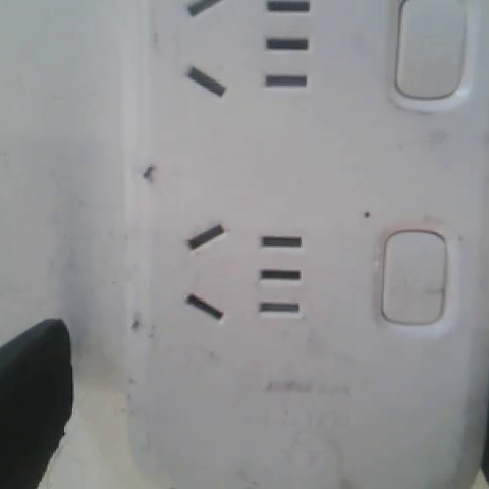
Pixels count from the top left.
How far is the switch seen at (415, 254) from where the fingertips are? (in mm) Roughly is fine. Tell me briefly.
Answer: 48mm.
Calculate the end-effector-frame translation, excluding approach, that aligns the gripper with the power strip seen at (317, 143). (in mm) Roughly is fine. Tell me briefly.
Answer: You'd go 9mm to the right and 54mm up.
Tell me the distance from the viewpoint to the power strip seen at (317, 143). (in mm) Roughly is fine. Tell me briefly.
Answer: Approximately 87mm.
